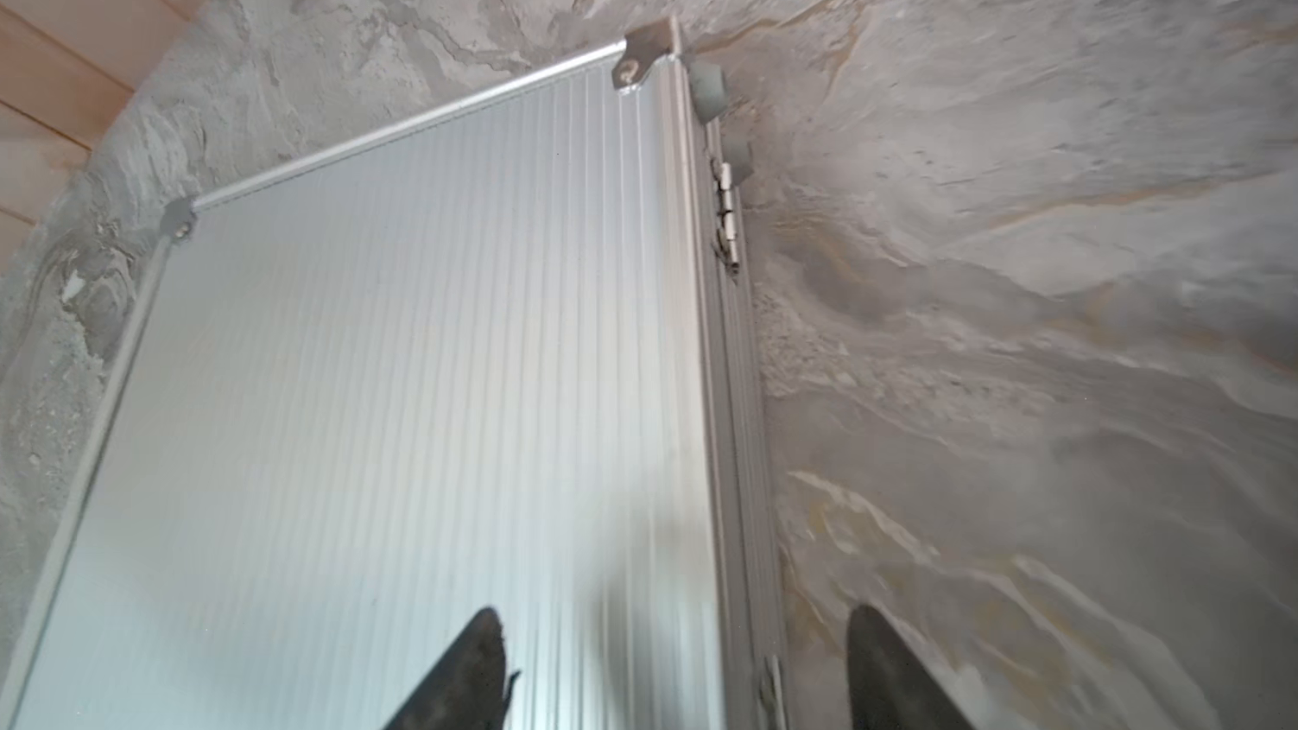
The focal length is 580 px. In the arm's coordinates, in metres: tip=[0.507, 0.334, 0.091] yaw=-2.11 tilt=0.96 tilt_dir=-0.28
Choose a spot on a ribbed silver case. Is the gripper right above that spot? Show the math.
Ribbed silver case: at (433, 403)
Spot straight below the gripper: (683, 642)
Gap right in the image ≈ -0.062 m
Gap up in the image ≈ 0.045 m
Image right, in the arm's axes = (cos(yaw), sin(yaw)) = (cos(-2.11), sin(-2.11)) = (-0.513, -0.858)
Image up, in the arm's axes = (-sin(yaw), cos(yaw)) = (0.858, -0.513)
Move = gap right * image right + gap up * image up = -0.062 * (-0.513, -0.858) + 0.045 * (0.858, -0.513) = (0.070, 0.030) m
New position = tip + move = (0.507, 0.334) + (0.070, 0.030) = (0.577, 0.364) m
Length of the move = sqrt(0.070^2 + 0.030^2) = 0.076 m
Lined up (within 0.02 m)? 0.076 >= 0.02, so no
